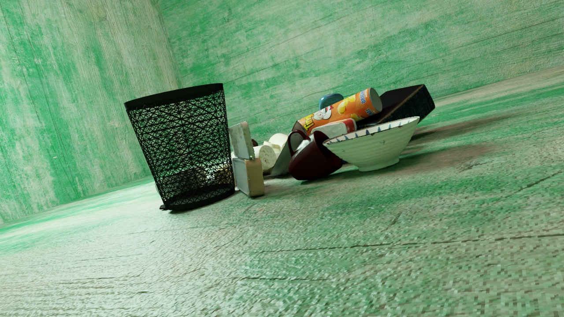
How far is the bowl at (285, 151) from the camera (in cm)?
97.4
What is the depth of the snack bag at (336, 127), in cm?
92.1
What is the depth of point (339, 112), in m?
0.970
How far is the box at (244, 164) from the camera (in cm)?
86.6
